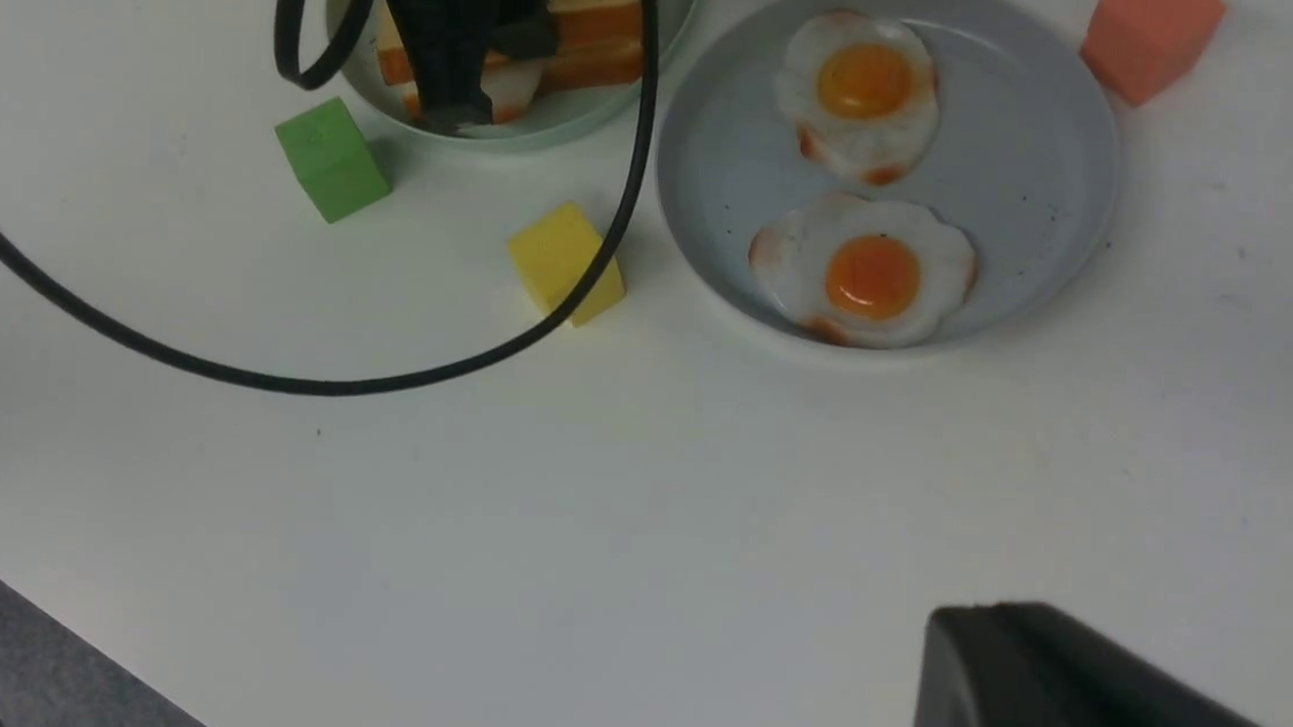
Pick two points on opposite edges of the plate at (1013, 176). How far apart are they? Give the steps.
True span ≈ 18.9 cm
Edges: (657, 175), (1118, 175)
Span in the image = 1118 − 657 = 461 px
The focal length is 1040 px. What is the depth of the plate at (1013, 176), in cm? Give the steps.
Depth = focal length × true span ÷ span in the image = 1040 × 18.9 ÷ 461 = 42.6 cm
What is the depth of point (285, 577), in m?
0.443
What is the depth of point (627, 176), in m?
0.488
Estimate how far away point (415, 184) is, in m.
0.507
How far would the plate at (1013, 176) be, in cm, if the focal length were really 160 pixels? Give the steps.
Depth = focal length × true span ÷ span in the image = 160 × 18.9 ÷ 461 = 6.6 cm
